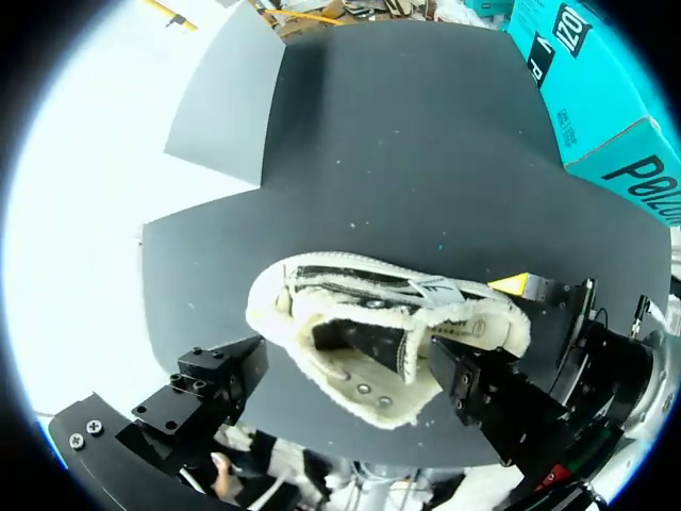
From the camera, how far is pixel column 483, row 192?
Depth: 18.3 cm.
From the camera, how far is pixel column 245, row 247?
Depth: 26.3 cm.
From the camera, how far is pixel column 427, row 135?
Depth: 19.7 cm.
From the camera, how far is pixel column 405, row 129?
Depth: 20.3 cm.
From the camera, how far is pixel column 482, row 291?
Depth: 16.1 cm.
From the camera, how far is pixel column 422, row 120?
Depth: 19.7 cm.
